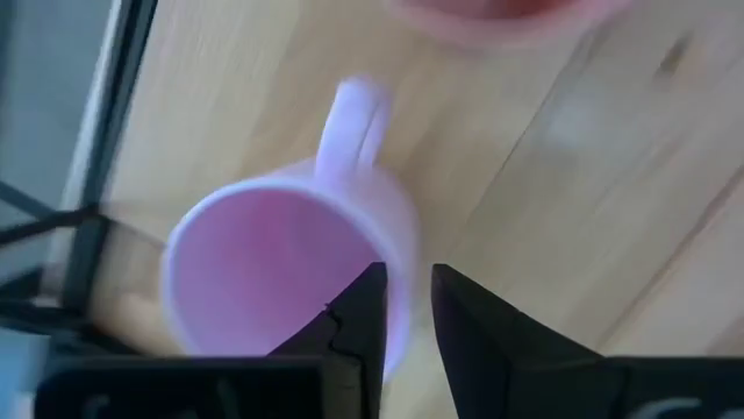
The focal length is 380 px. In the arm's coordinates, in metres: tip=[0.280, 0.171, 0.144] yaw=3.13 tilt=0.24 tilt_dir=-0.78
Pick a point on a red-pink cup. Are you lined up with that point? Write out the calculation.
Red-pink cup: pixel (479, 23)
Spot straight below the gripper: (427, 209)
Error right in the image ~ 0.025 m
Error up in the image ~ 0.099 m
Image right, in the arm's axes = (cos(yaw), sin(yaw)) = (cos(3.13), sin(3.13)) = (-1.000, 0.012)
Image up, in the arm's axes = (-sin(yaw), cos(yaw)) = (-0.012, -1.000)
Move = error right * image right + error up * image up = 0.025 * (-1.000, 0.012) + 0.099 * (-0.012, -1.000) = (-0.026, -0.099) m
New position = tip + move = (0.280, 0.171) + (-0.026, -0.099) = (0.254, 0.072) m
Length of the move = sqrt((-0.026)**2 + (-0.099)**2) = 0.102 m
Lined up (within 0.02 m)? 0.102 >= 0.02, so no
